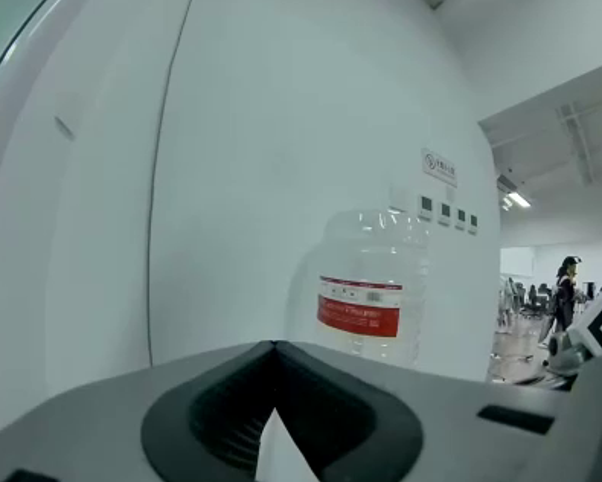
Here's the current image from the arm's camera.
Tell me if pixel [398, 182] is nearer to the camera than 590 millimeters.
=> No.
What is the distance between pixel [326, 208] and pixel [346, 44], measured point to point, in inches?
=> Around 28.1 inches.
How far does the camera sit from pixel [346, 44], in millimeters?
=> I'd estimate 760 millimeters.
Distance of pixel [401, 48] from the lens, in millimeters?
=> About 915 millimeters from the camera.
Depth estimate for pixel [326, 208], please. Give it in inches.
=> I'd say 26.3 inches.
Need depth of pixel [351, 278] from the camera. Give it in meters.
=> Pixel [351, 278] sits about 0.470 meters away.
